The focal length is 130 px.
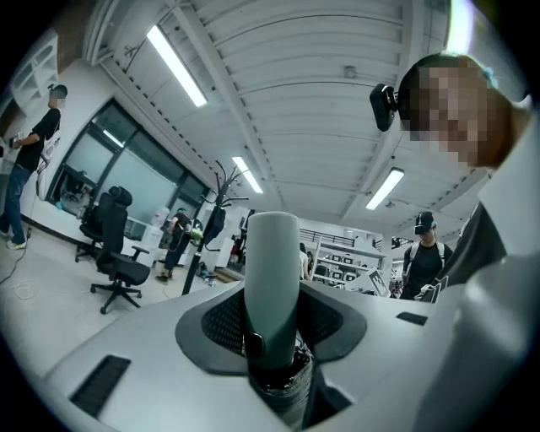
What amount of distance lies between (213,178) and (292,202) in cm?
254.1

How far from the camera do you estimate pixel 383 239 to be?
2920mm

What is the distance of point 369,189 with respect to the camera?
210.5 centimetres

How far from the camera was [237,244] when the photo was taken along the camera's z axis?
4952 mm

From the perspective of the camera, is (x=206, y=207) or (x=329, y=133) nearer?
(x=329, y=133)

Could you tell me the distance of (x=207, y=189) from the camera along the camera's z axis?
12.872ft

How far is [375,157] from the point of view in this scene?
1394mm

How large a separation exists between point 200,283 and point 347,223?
4.308 m

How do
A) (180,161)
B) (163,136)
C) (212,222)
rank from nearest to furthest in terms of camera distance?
(212,222) → (163,136) → (180,161)

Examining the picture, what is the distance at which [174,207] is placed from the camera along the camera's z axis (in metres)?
2.994

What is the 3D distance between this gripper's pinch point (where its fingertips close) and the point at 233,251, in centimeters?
513.6

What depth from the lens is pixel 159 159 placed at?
2.361m

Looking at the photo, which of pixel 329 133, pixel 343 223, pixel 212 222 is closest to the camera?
pixel 212 222

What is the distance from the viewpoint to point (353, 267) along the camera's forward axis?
8.604 ft

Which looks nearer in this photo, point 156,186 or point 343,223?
point 156,186

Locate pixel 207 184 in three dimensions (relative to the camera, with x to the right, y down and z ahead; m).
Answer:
(-1.948, -1.022, 3.714)

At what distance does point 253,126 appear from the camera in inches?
69.73

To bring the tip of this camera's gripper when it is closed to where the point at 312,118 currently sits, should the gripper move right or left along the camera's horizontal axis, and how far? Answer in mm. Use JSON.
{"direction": "right", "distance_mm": 561}

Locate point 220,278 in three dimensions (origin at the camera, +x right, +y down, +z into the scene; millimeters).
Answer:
(-1386, 1783, 3311)

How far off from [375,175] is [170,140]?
4039mm

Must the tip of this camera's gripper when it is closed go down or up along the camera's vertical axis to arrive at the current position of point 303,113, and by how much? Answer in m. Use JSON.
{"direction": "up", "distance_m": 1.393}

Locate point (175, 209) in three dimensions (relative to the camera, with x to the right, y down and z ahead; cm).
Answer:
(-257.4, -19.5, 302.9)

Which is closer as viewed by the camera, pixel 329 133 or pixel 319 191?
pixel 329 133

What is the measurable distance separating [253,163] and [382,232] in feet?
13.130

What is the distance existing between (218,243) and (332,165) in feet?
12.201

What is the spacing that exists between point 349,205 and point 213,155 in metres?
3.472

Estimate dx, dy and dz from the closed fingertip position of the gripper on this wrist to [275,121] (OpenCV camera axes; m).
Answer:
(0.084, -1.439, 1.476)
